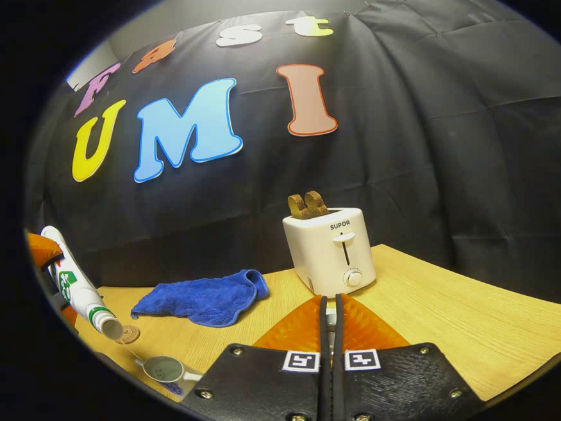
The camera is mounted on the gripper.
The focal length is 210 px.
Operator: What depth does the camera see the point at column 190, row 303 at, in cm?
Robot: ~38.1 cm
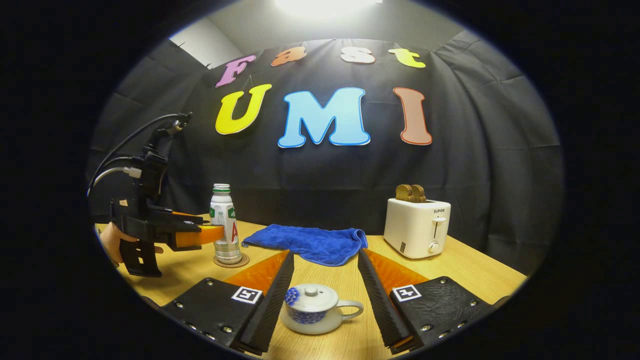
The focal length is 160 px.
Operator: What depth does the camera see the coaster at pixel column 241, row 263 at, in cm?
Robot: ~29.8 cm
